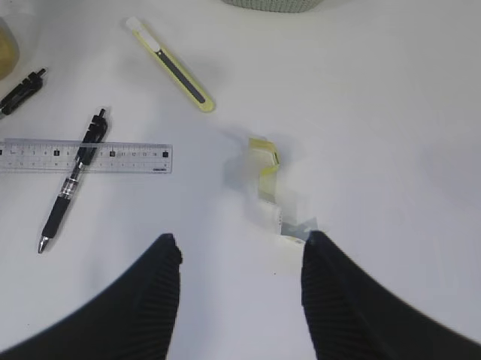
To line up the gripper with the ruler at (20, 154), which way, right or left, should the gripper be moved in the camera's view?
left

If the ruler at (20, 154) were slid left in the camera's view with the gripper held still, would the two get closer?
no

